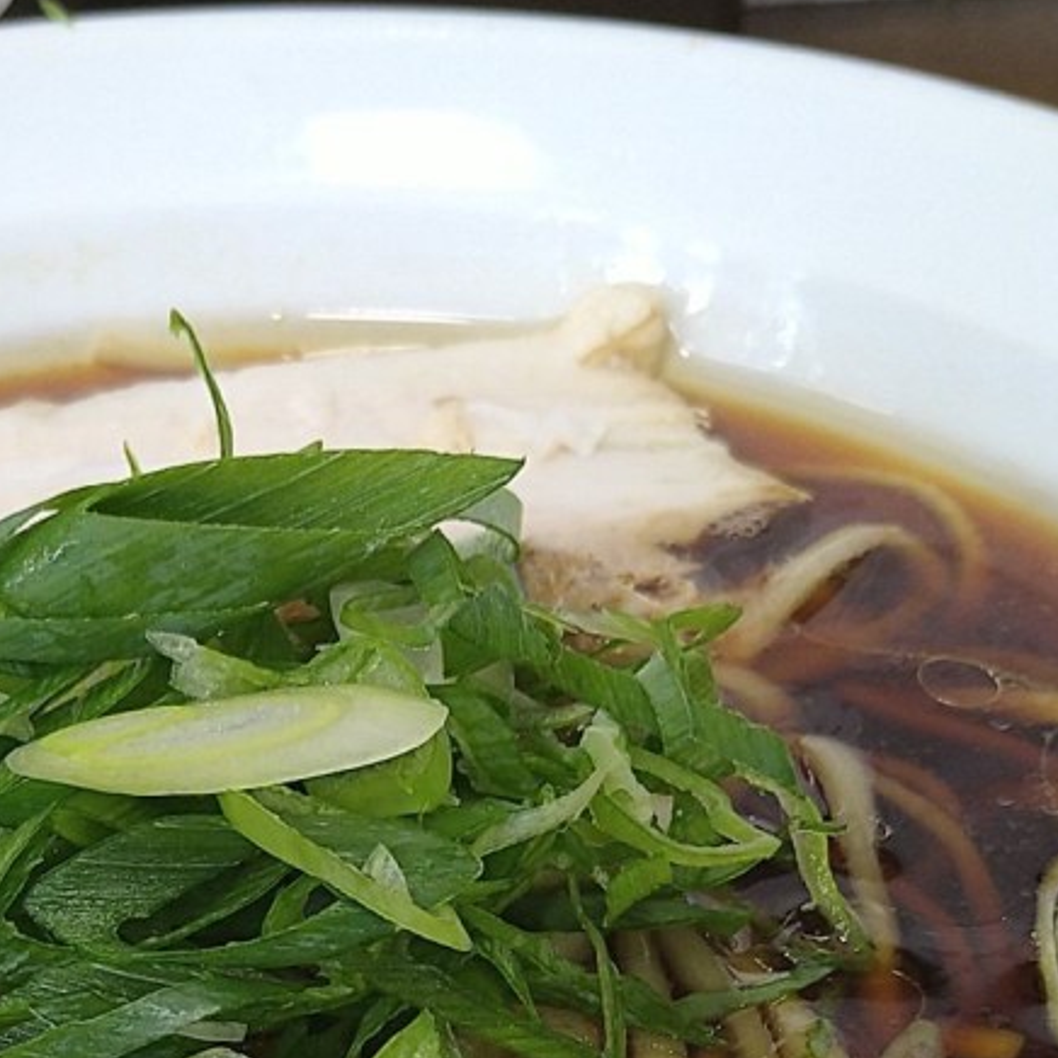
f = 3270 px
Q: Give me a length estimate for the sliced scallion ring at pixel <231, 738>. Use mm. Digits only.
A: 28
